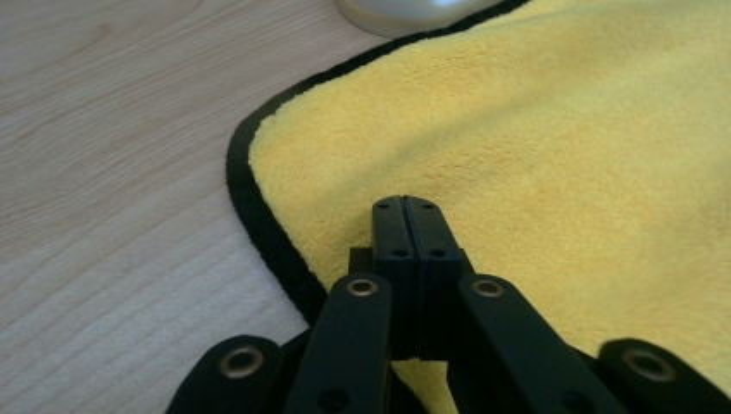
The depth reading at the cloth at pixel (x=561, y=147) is 13 cm.
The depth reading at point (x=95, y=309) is 11 cm.
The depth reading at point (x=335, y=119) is 13 cm.
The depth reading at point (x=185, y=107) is 14 cm.
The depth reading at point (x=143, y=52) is 16 cm.
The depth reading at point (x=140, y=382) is 10 cm.
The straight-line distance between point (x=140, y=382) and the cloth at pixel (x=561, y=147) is 15 cm.
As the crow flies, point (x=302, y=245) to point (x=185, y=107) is 8 cm.
